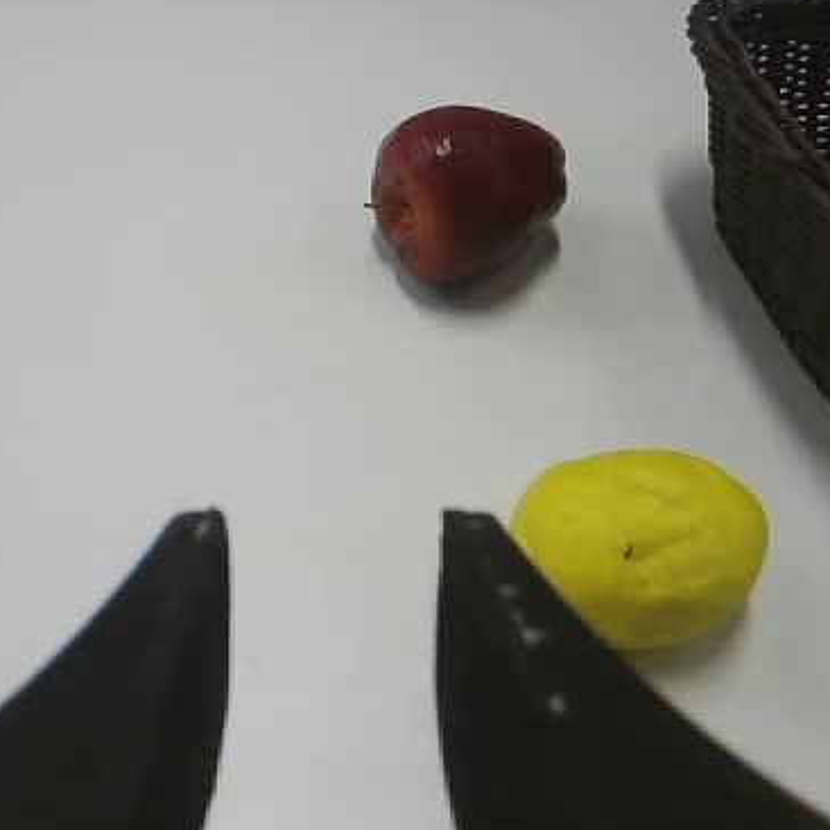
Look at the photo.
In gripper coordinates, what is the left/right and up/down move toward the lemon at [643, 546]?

Right 95 millimeters / down 112 millimeters.

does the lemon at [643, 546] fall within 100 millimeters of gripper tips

No.

